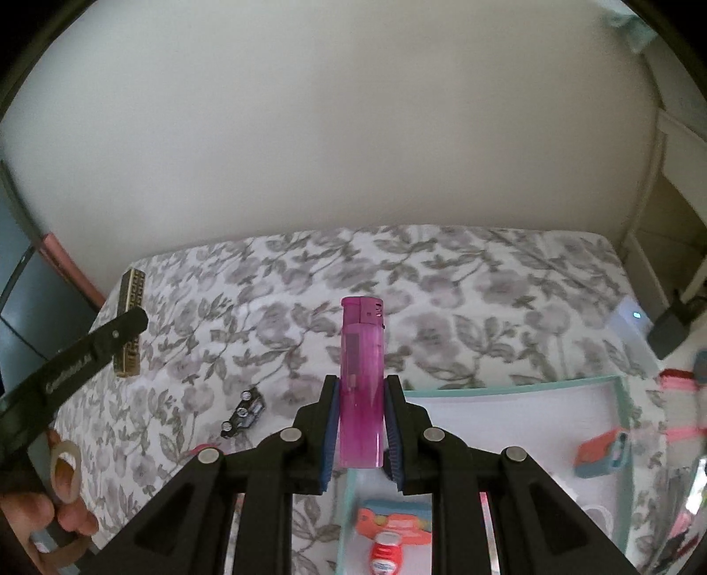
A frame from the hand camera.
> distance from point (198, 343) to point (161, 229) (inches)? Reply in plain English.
About 17.1 in apart.
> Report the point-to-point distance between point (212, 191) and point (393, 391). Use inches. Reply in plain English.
Roughly 22.1 in.
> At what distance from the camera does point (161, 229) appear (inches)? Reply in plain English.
I'd estimate 22.6 in.
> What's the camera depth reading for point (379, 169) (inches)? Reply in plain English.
I'd estimate 15.6 in.
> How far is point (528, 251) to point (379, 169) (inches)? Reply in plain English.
Estimated: 10.5 in.
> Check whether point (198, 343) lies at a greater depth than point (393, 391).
Yep
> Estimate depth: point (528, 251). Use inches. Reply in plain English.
Looks like 13.6 in.
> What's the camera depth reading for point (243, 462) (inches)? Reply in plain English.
Close to 2.5 in.
